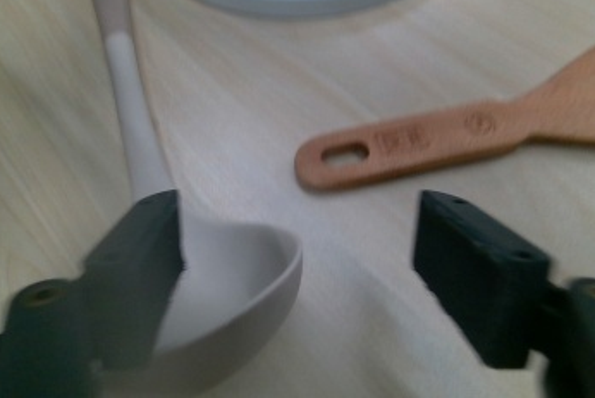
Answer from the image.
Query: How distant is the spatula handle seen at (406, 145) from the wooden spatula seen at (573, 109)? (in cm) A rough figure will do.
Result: Roughly 7 cm.
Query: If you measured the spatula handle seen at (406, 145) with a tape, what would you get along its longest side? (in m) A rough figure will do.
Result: Around 0.09 m, longest side.
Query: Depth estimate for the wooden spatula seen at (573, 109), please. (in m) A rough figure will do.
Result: Close to 0.15 m.
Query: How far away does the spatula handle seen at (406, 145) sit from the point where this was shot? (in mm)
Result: I'd estimate 150 mm.
